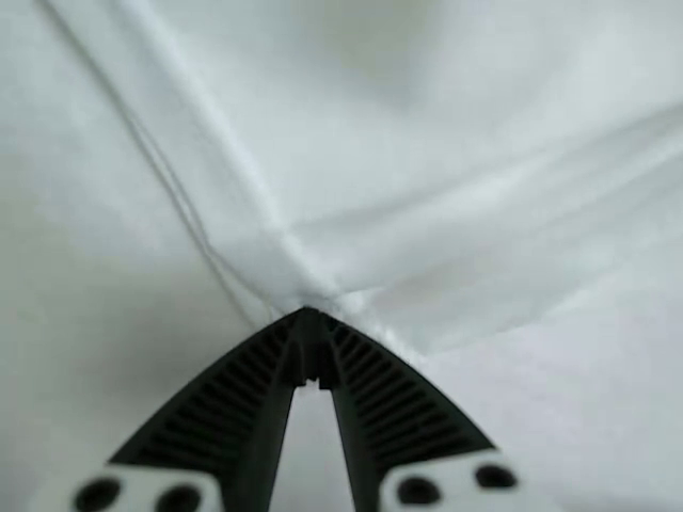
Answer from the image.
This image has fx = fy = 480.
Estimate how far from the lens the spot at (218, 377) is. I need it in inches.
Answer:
4.0 inches.
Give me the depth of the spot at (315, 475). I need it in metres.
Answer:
0.143 metres.
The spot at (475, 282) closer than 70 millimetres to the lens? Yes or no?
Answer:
No.
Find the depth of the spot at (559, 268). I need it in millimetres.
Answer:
122 millimetres.
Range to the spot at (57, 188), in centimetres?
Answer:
10.9 centimetres.
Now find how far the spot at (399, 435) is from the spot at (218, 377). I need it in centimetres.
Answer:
3.9 centimetres.
